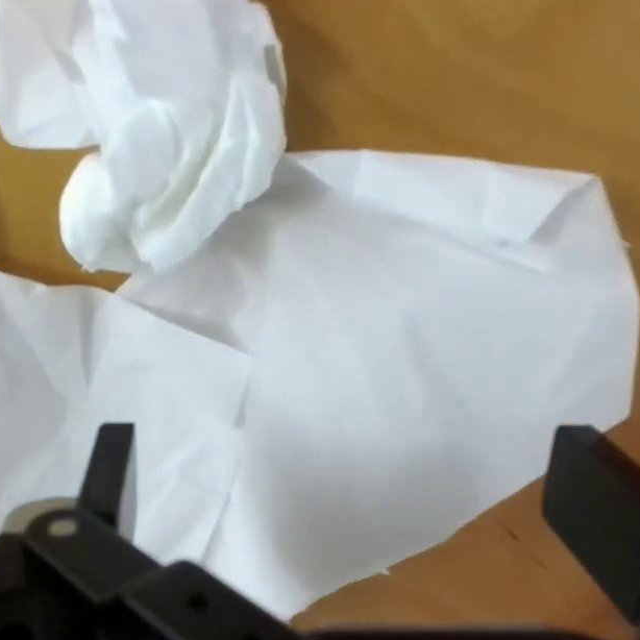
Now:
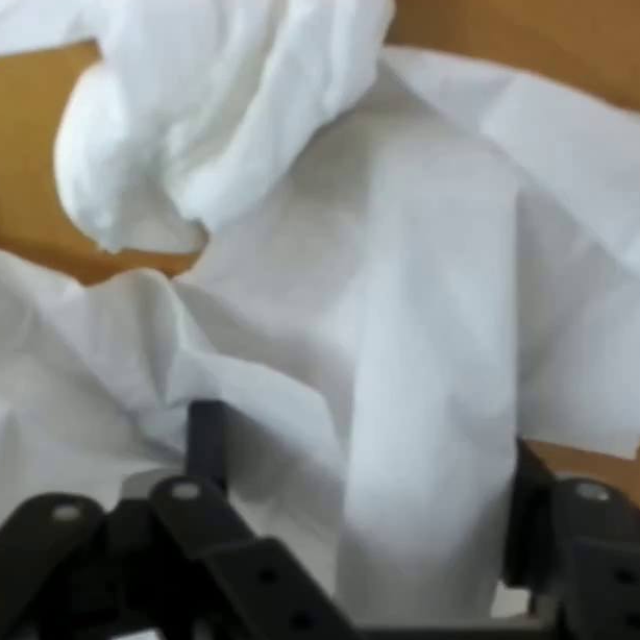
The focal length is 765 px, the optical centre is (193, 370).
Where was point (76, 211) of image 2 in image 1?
[72, 247]
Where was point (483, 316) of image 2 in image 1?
[331, 354]
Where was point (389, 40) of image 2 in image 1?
[293, 164]
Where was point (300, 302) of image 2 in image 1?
[216, 329]
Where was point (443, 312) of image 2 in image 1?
[305, 348]
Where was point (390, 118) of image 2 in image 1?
[283, 210]
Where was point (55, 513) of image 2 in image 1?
on the gripper
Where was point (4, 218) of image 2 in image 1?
[18, 244]
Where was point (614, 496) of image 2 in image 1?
on the gripper
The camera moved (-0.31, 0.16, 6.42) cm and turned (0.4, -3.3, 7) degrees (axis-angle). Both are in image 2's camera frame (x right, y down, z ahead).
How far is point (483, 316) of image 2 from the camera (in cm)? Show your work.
Same point in image 1: (331, 354)
Lens distortion: small
Without the rotation = (331, 354) rotated by (-0.4, 3.3, -7) degrees = (374, 340)
Shift in x = 374 - 483 = -109 px
Pixels from centre = 374 - 193 = 181 px
Depth = (focal length * move right - pixels from centre * move ahead) / shift = (765 * (-0.31) - 181 * 6.42) / (-109) = (-237.15 - 1162.02) / (-109) = -1399.17 / (-109) = 12.8 cm
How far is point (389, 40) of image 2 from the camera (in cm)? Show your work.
Same point in image 1: (293, 164)
Lens distortion: small
Without the rotation = (293, 164) rotated by (-0.4, 3.3, -7) degrees = (312, 155)
Shift in y = 155 - 40 = 115 px
Pixels from centre = 155 - 370 = -215 px
Depth = (focal length * move down - pixels from centre * move ahead) / shift = (765 * 0.16 - (-215) * 6.42) / 115 = (122.4 - (-1380.3)) / 115 = 1502.7 / 115 = 13.1 cm
